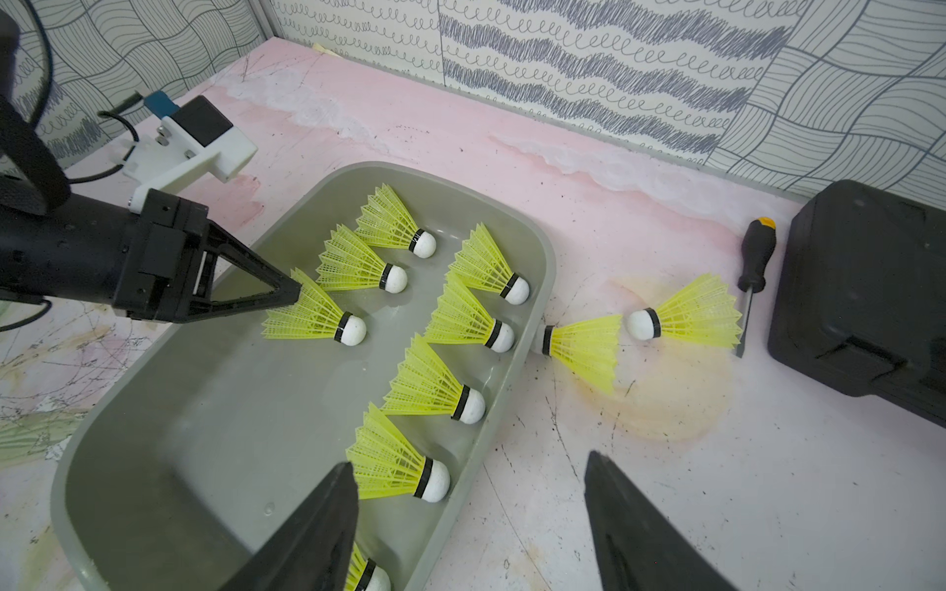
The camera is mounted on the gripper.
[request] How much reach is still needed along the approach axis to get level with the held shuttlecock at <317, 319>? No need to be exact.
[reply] 18 centimetres forward.
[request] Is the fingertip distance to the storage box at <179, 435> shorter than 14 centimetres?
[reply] No
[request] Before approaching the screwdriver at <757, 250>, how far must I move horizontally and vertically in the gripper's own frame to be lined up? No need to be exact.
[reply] It's 29 centimetres right and 3 centimetres down in the gripper's frame.
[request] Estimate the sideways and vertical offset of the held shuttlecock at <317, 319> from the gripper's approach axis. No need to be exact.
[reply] Move 13 centimetres left and 6 centimetres down.
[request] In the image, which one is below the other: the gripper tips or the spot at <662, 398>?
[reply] The gripper tips appear below the spot at <662, 398> in the image.
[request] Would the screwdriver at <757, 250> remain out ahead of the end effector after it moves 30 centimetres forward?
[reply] No
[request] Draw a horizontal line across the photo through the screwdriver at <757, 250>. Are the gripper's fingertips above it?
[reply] No.
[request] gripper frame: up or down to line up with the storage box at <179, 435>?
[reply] In the end effector's frame, the vertical direction toward the storage box at <179, 435> is down.
